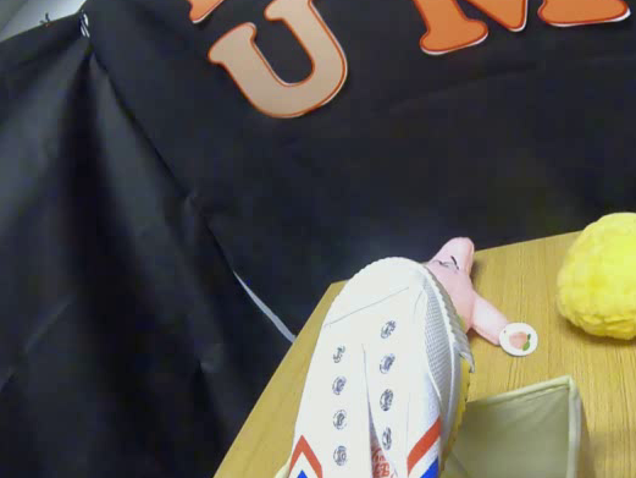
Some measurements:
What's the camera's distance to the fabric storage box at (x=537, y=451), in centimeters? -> 20.2 cm
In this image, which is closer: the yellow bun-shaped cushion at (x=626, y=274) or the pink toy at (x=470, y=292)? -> the yellow bun-shaped cushion
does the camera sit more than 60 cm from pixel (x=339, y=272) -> yes
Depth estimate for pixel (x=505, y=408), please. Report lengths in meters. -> 0.195 m
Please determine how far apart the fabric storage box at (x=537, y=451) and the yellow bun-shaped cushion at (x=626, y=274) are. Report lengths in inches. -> 8.5 in
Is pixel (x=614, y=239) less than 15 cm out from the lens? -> no
